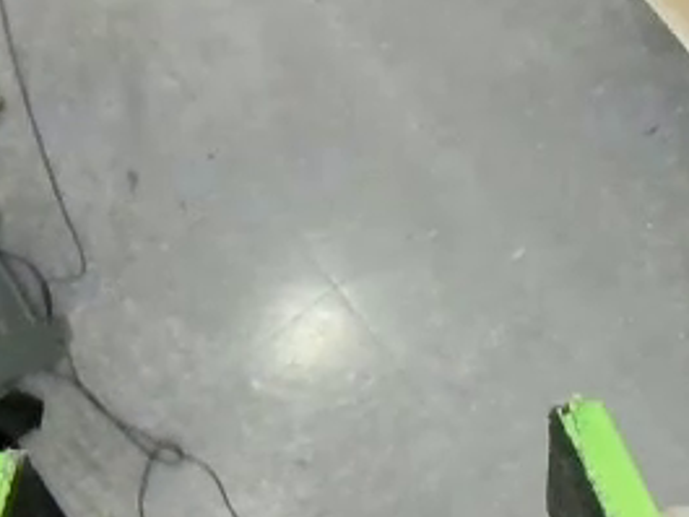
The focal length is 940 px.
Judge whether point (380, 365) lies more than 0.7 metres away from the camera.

yep

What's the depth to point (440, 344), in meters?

roughly 1.46 metres

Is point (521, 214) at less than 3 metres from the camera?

yep

